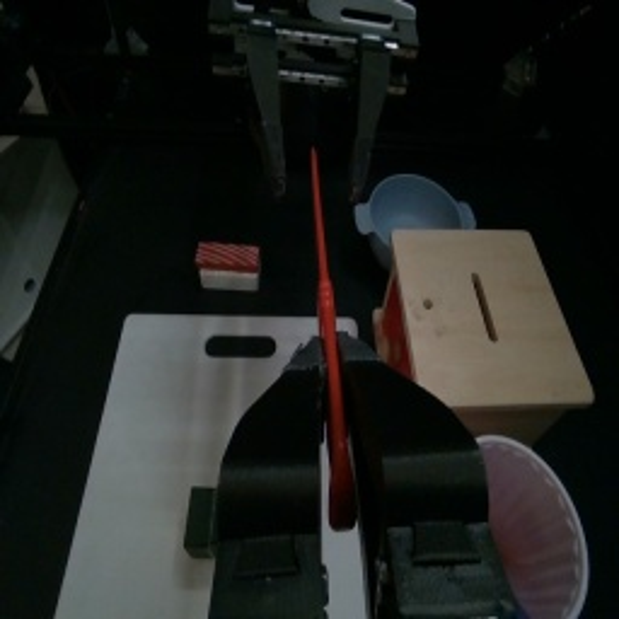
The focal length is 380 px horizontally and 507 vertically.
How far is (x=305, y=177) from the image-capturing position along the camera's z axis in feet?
1.90
